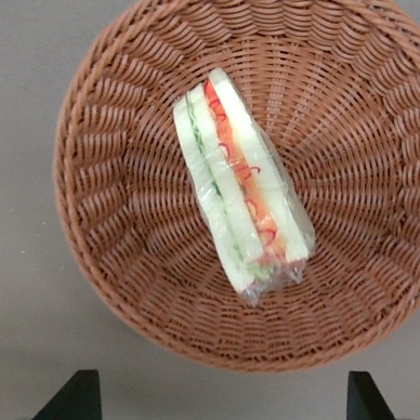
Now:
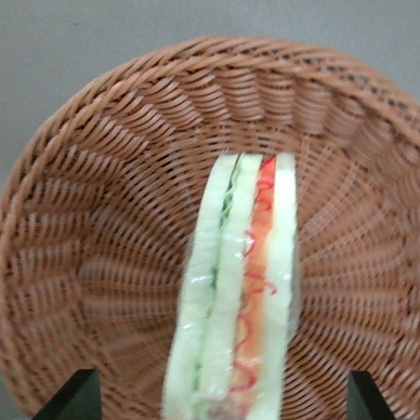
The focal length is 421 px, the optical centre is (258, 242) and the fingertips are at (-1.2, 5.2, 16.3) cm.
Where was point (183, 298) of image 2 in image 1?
[203, 212]
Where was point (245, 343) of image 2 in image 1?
[258, 214]
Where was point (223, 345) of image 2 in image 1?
[246, 225]
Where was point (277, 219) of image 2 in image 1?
[234, 121]
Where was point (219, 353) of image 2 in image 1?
[245, 231]
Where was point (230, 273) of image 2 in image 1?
[224, 178]
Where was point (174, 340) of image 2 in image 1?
[214, 240]
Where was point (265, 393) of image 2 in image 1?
[286, 234]
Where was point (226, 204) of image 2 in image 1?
[197, 135]
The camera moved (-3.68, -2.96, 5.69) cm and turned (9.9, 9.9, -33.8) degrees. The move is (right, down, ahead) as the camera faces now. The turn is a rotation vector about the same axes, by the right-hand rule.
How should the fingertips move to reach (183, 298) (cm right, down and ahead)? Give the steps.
Match in image 1: (203, 212)
Lens distortion: small
With the camera's turn undone = (203, 212) rotated by (-9.9, -9.9, 33.8) degrees = (137, 233)
Disparity in y = 233 - 298 = -65 px
Pixels from centre = 233 - 242 = -9 px
Depth = (focal length * move down - pixels from centre * move ahead) / disparity = (421 * (-2.96) - (-9) * 5.69) / (-65) = (-1246.16 - (-51.21)) / (-65) = -1194.95 / (-65) = 18.4 cm
Right of the camera = (x - centre x) * depth / focal length = (183 - 258) * 18.4 / 421 = -3.3 cm
Down from the camera = (y - centre y) * depth / focal length = (298 - 242) * 18.4 / 421 = 2.4 cm
Offset = (right, down, depth) - fingertips = (-3.3, 2.4, 18.4) - (-1.2, 5.2, 16.3) = (-2.1, -2.8, 2.1) cm
Between the fingers? no
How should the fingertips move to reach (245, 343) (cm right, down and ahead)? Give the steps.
Match in image 1: (258, 214)
Lens distortion: small
With the camera's turn undone = (258, 214) rotated by (-9.9, -9.9, 33.8) degrees = (183, 267)
Disparity in y = 267 - 343 = -76 px
Pixels from centre = 267 - 242 = 25 px
Depth = (focal length * move down - pixels from centre * move ahead) / disparity = (421 * (-2.96) - 25 * 5.69) / (-76) = (-1246.16 - 142.25) / (-76) = -1388.41 / (-76) = 18.3 cm
Right of the camera = (x - centre x) * depth / focal length = (245 - 258) * 18.3 / 421 = -0.6 cm
Down from the camera = (y - centre y) * depth / focal length = (343 - 242) * 18.3 / 421 = 4.4 cm
Offset = (right, down, depth) - fingertips = (-0.6, 4.4, 18.3) - (-1.2, 5.2, 16.3) = (0.6, -0.8, 2.0) cm
Between the fingers? no
